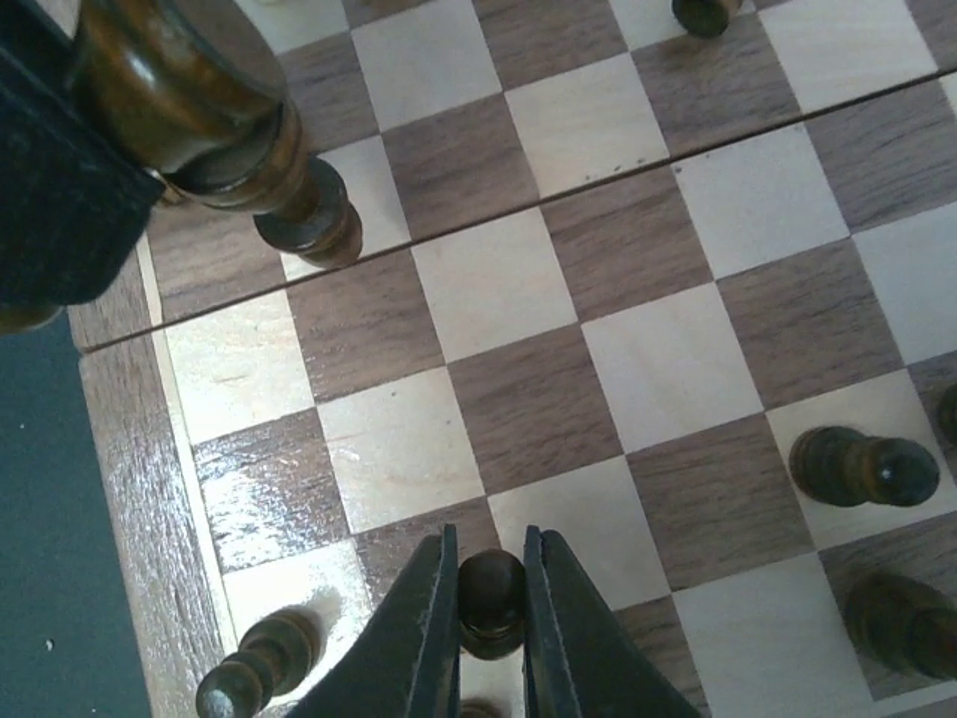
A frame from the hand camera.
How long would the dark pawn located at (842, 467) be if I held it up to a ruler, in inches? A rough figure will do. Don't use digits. One inch
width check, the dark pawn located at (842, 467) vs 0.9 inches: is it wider No
